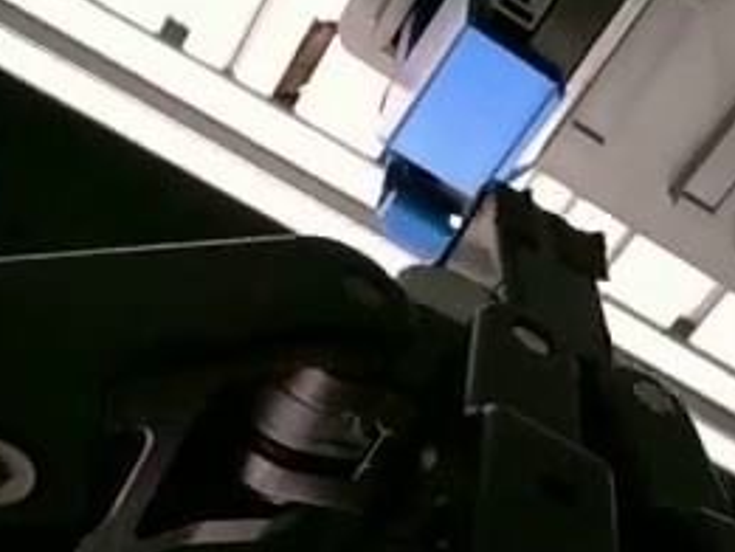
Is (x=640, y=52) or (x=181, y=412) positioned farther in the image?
(x=640, y=52)

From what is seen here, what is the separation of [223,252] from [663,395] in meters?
0.054

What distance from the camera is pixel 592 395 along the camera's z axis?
12.5cm

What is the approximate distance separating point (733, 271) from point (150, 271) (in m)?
0.299

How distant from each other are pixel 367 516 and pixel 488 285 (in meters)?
0.045

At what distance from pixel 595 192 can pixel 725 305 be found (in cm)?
6.7

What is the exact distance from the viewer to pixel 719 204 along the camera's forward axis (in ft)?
1.153

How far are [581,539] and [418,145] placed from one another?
0.401 ft

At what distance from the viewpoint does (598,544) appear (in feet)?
0.288

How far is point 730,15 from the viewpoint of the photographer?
1.087 feet

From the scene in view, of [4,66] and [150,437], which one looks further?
[4,66]

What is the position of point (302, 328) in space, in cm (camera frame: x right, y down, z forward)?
(-0.6, 0.5, 10.7)

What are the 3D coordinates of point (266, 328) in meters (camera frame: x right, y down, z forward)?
(-0.009, 0.005, 0.104)

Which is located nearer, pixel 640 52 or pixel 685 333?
pixel 640 52

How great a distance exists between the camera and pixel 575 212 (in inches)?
14.71

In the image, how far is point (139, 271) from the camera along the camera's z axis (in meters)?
0.103

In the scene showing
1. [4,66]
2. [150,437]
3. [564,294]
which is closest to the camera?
[150,437]

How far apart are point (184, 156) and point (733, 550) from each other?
0.305 metres

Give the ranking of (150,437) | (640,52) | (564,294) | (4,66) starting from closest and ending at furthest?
(150,437)
(564,294)
(640,52)
(4,66)

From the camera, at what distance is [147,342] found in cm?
9.5

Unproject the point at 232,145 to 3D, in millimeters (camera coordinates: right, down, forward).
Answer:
(-44, -43, 377)

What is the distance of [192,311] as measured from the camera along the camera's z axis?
0.331 feet

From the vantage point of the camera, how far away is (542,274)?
0.149 metres
